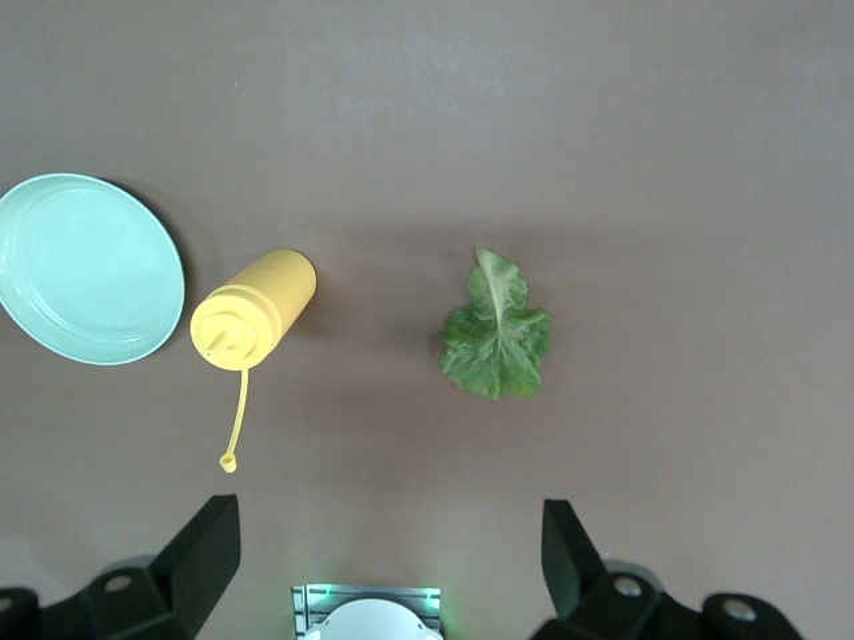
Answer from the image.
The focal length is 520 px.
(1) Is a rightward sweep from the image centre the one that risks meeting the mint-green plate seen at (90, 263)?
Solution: No
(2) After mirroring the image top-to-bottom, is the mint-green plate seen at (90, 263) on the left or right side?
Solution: Left
